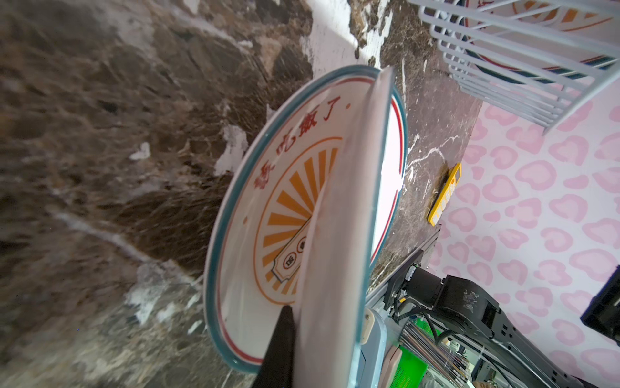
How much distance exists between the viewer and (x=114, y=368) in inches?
3.71

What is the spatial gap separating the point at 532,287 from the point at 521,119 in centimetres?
42.6

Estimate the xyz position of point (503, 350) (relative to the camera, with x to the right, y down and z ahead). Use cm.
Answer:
(34.6, 25.1, 37.2)

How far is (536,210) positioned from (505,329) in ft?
1.208

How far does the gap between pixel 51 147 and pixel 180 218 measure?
44mm

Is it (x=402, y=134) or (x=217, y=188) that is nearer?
(x=217, y=188)

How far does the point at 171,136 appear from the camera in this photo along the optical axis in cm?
8.3

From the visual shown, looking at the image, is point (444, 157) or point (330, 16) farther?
point (444, 157)

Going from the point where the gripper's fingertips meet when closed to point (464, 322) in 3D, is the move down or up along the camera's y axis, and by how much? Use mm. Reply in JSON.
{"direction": "down", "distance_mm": 159}

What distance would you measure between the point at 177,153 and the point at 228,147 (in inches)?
0.86

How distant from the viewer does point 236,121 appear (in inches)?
3.94

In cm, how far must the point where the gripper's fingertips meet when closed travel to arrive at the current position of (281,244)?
4.8

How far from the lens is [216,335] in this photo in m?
0.092

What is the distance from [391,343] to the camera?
2.129 ft

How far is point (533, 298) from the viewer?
1.941 ft

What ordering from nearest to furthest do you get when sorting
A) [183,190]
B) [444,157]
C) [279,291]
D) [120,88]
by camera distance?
[120,88] < [183,190] < [279,291] < [444,157]

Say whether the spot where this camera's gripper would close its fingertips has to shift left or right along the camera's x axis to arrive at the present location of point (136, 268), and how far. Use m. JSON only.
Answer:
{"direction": "left", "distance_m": 0.067}

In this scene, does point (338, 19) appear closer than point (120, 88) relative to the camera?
No

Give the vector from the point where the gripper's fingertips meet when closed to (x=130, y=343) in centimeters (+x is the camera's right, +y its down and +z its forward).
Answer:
(-7.5, 1.1, 0.2)

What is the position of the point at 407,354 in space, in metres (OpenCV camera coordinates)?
(0.040, 0.057, 0.082)

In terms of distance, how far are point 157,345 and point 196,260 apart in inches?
1.69

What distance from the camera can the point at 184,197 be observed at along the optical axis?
0.308 feet

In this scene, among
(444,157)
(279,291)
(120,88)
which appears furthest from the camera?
(444,157)

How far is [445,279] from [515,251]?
34.7 centimetres

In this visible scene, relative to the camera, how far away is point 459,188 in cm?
67.6

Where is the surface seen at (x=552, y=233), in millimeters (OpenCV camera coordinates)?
(644, 97, 557)

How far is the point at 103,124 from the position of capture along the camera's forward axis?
69 millimetres
